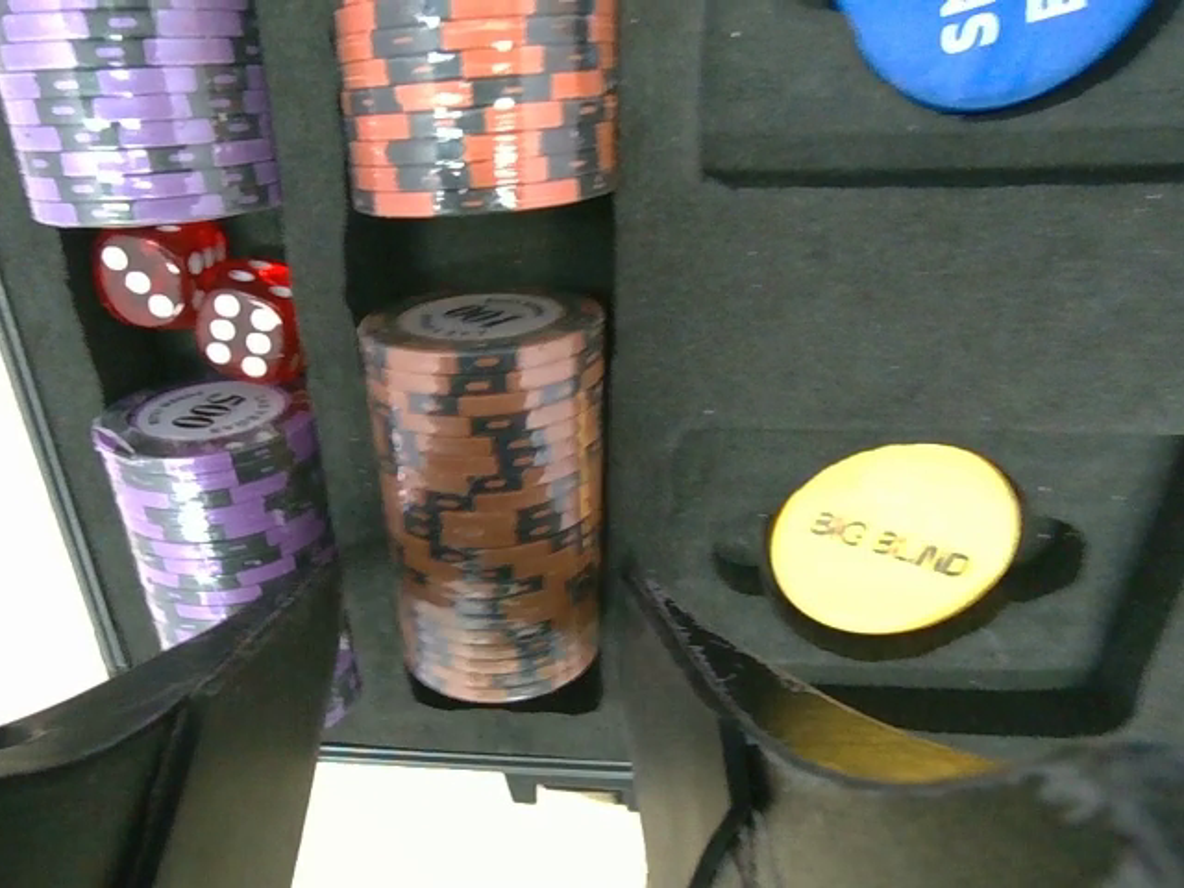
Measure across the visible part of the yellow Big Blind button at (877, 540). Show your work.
Real size ≈ 5.0 cm
Edge pixels: (766, 540), (1020, 540)
Apparent size = 1020 - 766 = 254 px
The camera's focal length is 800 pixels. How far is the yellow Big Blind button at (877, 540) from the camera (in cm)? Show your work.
Depth = focal length · real size / apparent size = 800 · 5.0 / 254 = 15.7 cm
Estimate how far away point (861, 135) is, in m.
0.124
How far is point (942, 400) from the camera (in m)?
0.129
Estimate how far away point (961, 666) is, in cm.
16.8
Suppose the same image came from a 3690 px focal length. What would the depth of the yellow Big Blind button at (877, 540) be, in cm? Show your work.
Depth = focal length · real size / apparent size = 3690 · 5.0 / 254 = 72.6 cm
